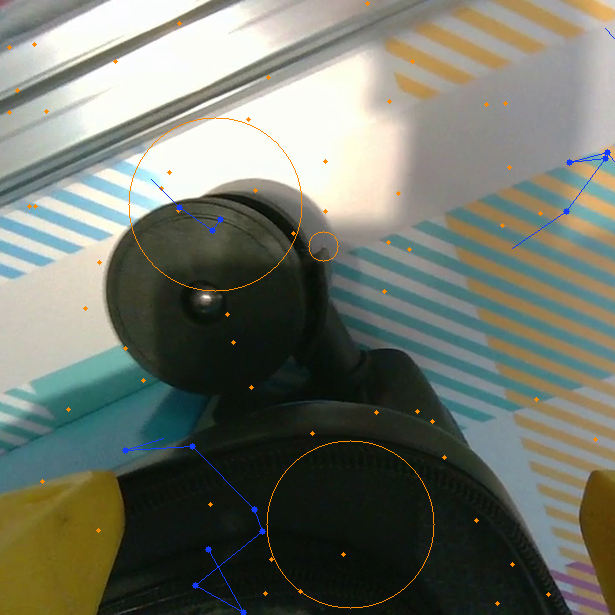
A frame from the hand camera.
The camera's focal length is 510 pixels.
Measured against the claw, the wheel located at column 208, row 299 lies left.
